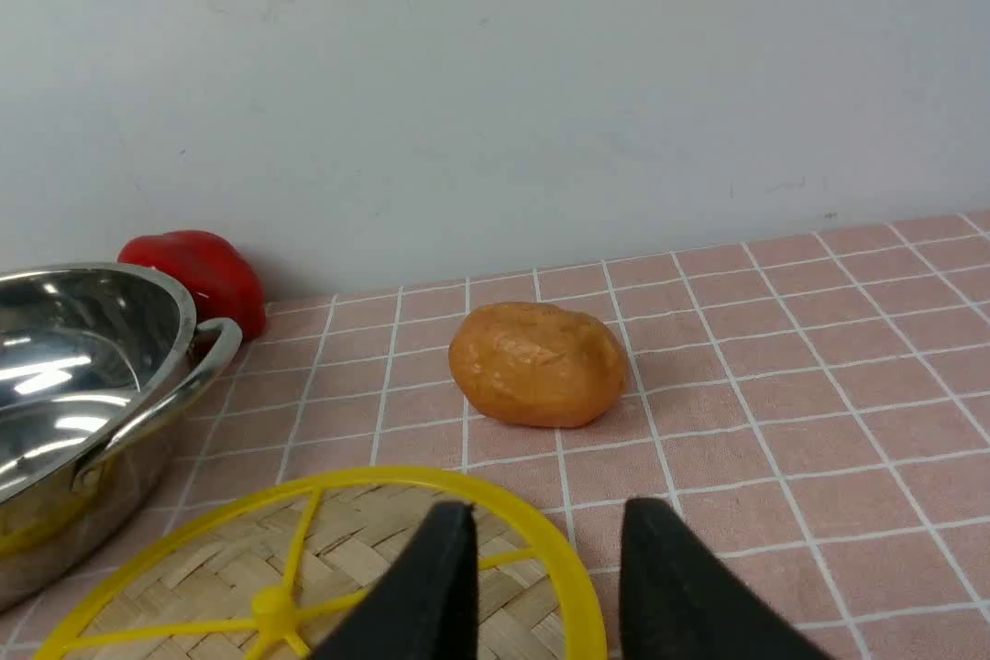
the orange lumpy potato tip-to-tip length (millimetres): 94
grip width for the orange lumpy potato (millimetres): 62
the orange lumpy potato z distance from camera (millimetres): 402
